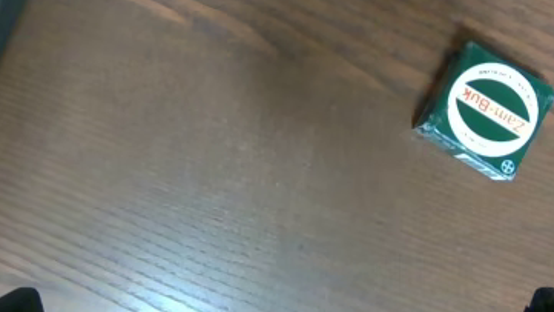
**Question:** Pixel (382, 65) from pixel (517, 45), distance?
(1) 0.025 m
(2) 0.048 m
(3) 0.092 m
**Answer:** (3)

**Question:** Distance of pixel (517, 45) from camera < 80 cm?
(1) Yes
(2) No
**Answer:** (1)

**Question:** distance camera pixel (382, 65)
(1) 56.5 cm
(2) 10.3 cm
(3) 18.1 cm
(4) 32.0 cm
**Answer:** (4)

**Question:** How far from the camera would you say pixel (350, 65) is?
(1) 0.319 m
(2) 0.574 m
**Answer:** (1)

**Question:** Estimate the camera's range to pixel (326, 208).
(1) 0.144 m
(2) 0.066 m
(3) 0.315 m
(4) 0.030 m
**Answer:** (3)

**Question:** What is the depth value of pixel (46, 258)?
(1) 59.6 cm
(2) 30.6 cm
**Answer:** (2)

